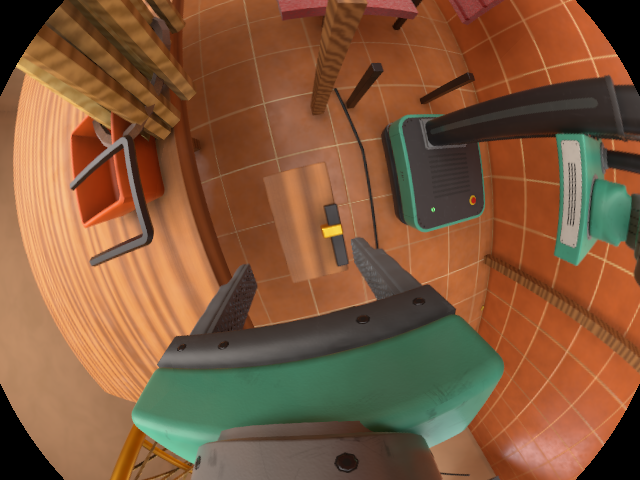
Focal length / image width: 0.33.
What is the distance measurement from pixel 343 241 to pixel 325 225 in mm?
26

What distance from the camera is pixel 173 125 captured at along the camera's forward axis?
0.17m

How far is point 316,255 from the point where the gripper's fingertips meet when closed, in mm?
61

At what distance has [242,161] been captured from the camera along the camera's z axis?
0.94 m

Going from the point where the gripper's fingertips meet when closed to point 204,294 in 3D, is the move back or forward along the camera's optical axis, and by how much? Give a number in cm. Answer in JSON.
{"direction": "forward", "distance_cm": 7.3}

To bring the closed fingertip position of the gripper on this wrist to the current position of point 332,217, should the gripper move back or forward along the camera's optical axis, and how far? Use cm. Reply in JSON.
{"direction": "forward", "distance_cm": 3.4}

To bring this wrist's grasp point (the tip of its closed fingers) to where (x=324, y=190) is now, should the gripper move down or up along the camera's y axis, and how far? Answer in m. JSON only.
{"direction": "up", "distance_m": 0.074}

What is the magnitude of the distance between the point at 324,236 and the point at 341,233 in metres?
0.02

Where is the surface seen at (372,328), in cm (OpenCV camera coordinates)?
(1.6, 2.7, 6.0)

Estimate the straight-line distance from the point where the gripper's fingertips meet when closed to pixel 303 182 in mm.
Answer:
90

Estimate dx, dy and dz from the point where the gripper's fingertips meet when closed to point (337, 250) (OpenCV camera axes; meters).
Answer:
(0.034, -0.010, 0.044)

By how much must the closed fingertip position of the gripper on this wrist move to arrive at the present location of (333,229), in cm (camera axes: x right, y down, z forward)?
(2.9, -3.2, 3.3)

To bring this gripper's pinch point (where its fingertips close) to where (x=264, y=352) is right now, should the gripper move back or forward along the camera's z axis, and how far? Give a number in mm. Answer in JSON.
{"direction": "back", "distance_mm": 125}

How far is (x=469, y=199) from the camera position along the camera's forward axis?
829 mm

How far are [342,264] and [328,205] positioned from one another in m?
0.07

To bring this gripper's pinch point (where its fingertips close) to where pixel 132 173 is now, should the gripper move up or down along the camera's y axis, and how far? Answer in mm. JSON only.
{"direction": "up", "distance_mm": 69}

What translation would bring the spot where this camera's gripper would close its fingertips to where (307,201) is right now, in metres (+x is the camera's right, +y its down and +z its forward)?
(0.002, -0.063, 0.042)

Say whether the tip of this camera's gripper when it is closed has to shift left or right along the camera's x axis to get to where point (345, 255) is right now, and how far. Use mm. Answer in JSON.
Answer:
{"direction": "right", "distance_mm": 44}

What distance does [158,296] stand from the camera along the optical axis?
0.826 ft

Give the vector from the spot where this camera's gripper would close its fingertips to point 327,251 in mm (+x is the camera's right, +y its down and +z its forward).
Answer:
(24, -8, 60)
